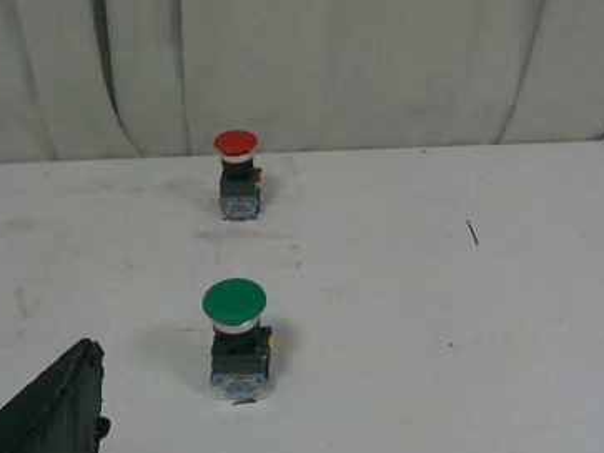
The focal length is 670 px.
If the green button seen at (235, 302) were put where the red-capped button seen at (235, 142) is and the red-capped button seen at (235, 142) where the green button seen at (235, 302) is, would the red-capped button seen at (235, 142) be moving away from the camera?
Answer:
No
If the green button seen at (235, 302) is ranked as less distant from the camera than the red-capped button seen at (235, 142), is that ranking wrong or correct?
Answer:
Correct
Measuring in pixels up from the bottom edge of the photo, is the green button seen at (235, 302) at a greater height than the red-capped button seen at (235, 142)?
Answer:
No
